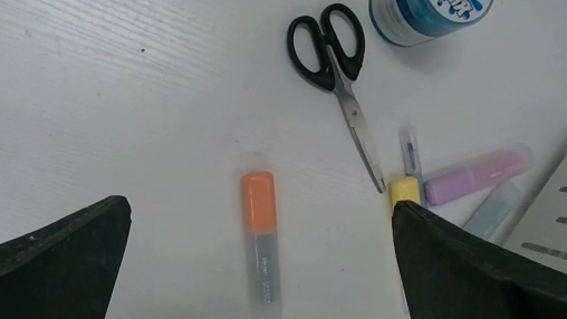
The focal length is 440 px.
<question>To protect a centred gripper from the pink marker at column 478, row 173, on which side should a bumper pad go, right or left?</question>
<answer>Right</answer>
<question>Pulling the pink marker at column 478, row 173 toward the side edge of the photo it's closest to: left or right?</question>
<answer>Right</answer>
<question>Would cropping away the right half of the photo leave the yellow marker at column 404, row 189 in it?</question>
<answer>No</answer>
